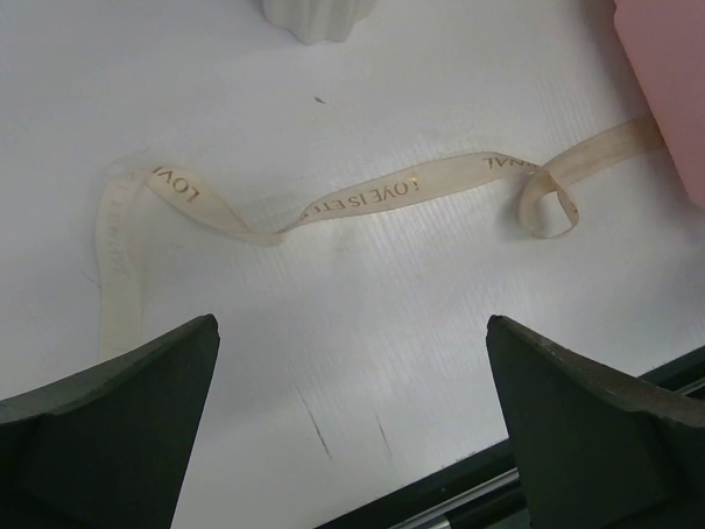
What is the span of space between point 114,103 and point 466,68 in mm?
225

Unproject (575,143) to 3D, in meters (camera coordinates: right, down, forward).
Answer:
(0.156, -0.084, 0.318)

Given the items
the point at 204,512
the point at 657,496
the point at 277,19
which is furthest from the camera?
the point at 204,512

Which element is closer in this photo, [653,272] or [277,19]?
[277,19]

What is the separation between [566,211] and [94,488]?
321mm

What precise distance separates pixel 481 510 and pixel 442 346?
0.129m

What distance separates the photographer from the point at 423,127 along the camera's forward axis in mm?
304

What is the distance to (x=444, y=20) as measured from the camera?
30.1cm

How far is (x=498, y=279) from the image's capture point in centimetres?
31.9

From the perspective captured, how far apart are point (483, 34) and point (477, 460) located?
29.7 centimetres

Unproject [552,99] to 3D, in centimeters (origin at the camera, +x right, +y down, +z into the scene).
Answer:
(13.8, -11.3, 31.4)

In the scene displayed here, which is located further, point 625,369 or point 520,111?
point 625,369

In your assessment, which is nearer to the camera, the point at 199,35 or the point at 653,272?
the point at 199,35

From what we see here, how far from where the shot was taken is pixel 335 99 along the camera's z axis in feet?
0.970

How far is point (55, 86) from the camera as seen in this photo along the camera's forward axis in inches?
10.80

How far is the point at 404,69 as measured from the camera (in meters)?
0.300

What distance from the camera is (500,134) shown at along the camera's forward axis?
1.021ft

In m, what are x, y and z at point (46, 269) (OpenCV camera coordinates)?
(-0.189, 0.003, 0.281)

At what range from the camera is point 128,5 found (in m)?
0.276

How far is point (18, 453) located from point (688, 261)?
405 mm

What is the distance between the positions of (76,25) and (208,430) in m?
0.263

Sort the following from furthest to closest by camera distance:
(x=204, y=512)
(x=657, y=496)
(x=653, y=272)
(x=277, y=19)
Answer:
(x=653, y=272), (x=204, y=512), (x=277, y=19), (x=657, y=496)

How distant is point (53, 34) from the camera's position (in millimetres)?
272
